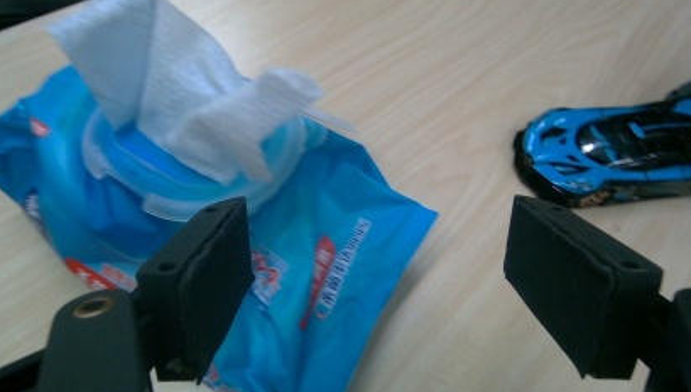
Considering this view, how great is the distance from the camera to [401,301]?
19.7 centimetres

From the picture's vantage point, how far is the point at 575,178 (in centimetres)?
22.1

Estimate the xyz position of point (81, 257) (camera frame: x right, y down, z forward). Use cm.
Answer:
(-12.2, 2.9, 16.8)

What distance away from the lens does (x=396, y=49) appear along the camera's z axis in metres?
0.311

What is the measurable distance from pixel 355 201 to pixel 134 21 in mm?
120

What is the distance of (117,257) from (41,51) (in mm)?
241

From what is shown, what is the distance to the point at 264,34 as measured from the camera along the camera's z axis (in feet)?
1.038

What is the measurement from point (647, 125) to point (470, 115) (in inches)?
4.21

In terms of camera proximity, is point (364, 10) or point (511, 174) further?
point (364, 10)

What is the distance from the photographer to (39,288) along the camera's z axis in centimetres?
19.4

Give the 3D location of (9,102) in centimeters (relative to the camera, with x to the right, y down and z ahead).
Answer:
(-24.5, -6.8, 26.4)

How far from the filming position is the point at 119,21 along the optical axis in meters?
0.136

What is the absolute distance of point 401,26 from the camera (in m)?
0.329

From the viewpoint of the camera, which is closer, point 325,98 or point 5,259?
point 5,259

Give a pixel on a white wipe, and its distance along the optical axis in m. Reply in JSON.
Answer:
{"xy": [166, 87], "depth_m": 0.151}

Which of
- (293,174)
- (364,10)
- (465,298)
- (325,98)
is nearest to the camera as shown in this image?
(293,174)

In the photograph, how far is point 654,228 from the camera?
0.742 ft
